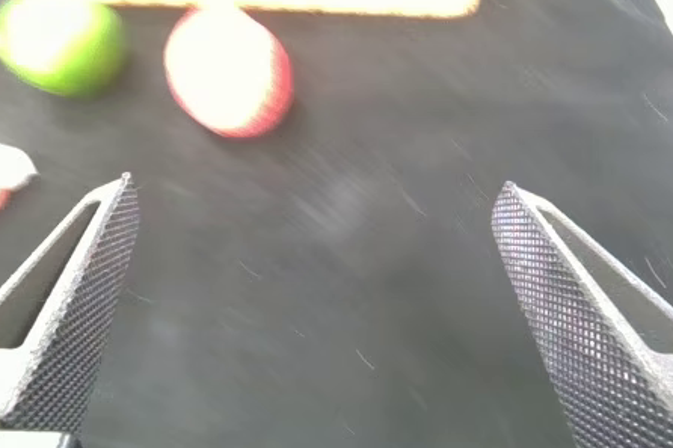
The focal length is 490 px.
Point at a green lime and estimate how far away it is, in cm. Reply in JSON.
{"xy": [62, 44], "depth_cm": 32.8}
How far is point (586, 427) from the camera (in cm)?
9.0
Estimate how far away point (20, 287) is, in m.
0.095
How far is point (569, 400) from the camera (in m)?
0.096
